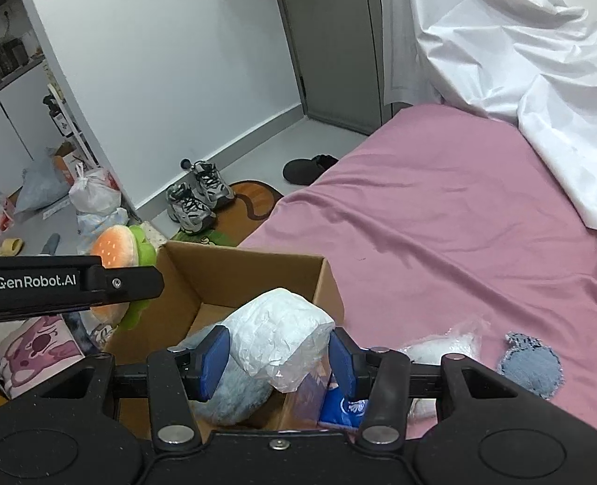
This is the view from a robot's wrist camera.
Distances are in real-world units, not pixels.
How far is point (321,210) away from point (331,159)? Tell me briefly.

799 millimetres

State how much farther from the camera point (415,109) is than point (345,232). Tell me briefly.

160 millimetres farther.

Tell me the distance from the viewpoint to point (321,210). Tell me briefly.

Somewhere near 404 millimetres.

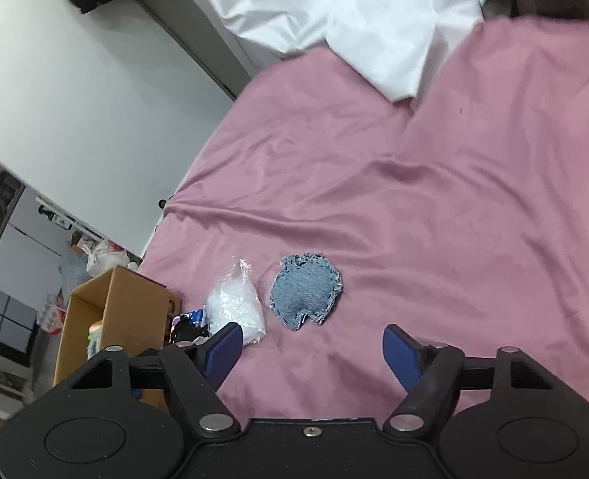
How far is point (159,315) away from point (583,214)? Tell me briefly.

373 millimetres

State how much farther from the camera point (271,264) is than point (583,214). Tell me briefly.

149 millimetres farther.

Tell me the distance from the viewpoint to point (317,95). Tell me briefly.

Somewhere near 383 millimetres.

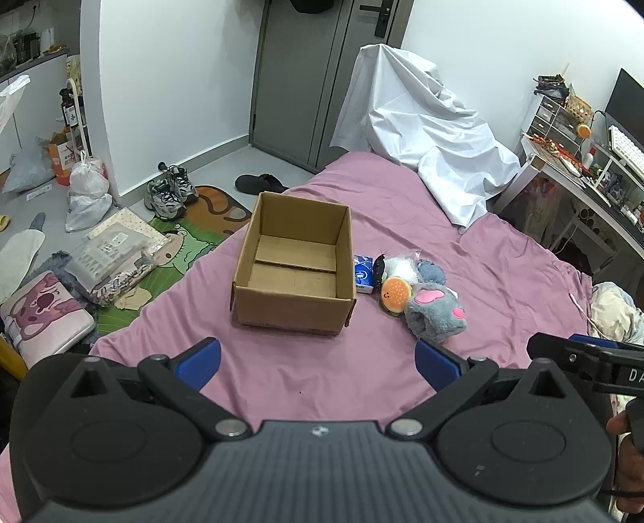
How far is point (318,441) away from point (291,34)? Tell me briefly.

1610 millimetres

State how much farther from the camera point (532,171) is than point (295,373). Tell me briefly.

265 millimetres farther.

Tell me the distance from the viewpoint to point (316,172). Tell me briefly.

Somewhere near 1560 millimetres.

